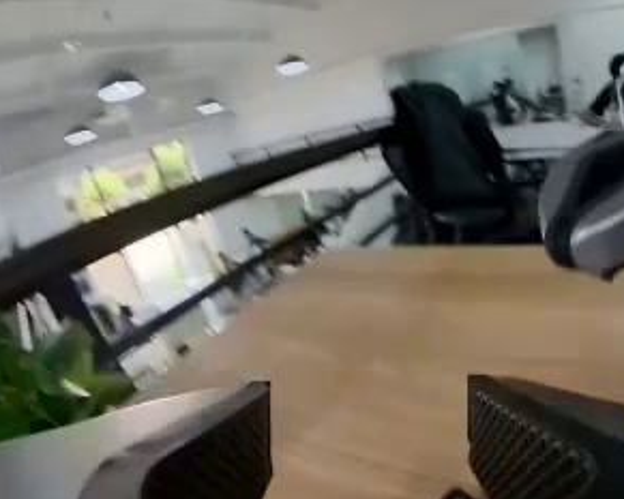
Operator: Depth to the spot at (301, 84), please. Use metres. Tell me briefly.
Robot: The spot at (301, 84) appears at a camera distance of 6.851 metres.
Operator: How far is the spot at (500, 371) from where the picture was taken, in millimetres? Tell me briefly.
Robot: The z-distance from the camera to the spot at (500, 371) is 325 millimetres.
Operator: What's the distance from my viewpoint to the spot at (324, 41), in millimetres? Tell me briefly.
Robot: In this image, the depth of the spot at (324, 41) is roughly 6091 millimetres.
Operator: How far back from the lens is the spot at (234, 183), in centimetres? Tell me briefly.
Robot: From the lens, the spot at (234, 183) is about 82.0 centimetres away.
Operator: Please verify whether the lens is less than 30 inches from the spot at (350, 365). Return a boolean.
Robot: true
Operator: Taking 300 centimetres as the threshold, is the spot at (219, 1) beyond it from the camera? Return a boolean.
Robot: true
